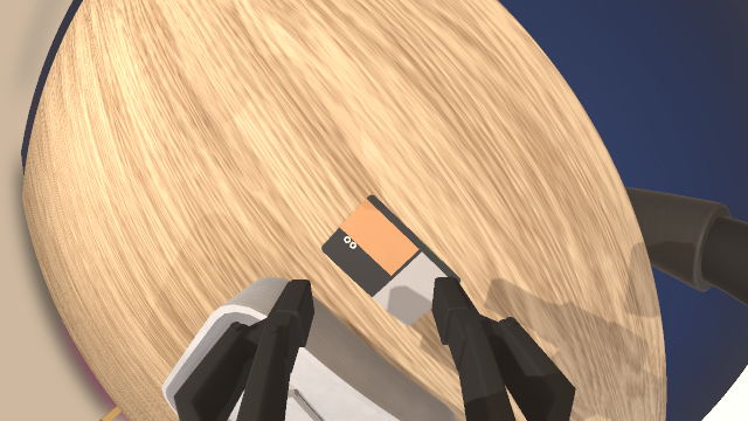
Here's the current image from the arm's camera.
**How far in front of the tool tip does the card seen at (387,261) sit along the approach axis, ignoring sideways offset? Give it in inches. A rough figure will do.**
2 in

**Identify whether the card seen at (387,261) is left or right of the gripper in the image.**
Right

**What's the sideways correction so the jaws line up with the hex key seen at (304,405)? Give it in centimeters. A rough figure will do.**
Left: 6 cm

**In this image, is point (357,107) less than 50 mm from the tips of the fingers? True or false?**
False

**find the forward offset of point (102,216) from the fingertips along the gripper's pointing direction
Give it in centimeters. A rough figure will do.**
11 cm

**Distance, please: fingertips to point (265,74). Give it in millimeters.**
170 mm

